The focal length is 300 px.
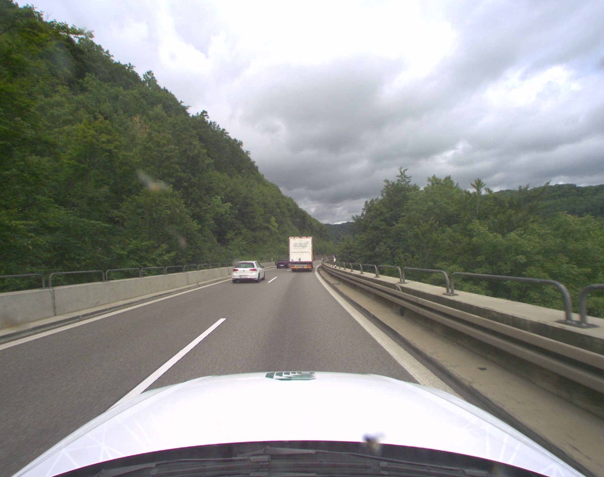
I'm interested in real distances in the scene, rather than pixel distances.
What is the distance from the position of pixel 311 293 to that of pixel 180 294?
5.81 meters

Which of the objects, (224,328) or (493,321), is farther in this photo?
(224,328)

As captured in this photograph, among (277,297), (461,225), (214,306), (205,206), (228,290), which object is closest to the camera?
(214,306)

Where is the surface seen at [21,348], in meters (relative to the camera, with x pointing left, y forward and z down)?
(5.04, 5.04, 1.95)

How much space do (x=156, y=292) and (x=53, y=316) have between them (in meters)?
5.71

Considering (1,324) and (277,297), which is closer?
(1,324)

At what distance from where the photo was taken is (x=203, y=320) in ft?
24.0

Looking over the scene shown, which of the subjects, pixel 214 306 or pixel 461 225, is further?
pixel 461 225

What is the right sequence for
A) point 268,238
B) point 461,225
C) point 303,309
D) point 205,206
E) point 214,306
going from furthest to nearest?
point 268,238
point 461,225
point 205,206
point 214,306
point 303,309

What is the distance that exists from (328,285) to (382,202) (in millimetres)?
49140

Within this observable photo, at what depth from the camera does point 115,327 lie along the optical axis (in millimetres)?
6574

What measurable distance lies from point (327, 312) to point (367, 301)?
174cm

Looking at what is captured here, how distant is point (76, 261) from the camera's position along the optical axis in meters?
15.0

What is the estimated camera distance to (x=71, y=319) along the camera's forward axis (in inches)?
283

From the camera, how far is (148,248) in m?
18.8

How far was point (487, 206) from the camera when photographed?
29652mm

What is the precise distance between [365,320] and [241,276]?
1149 centimetres

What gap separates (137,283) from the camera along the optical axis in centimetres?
1154

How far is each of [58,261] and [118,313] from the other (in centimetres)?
1347

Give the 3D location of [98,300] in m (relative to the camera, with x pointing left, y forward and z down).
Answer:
(6.50, 9.14, 1.96)

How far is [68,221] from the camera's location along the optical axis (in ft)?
50.4

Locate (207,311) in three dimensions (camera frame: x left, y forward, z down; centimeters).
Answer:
(283, 870, 214)

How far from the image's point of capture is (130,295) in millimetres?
10939
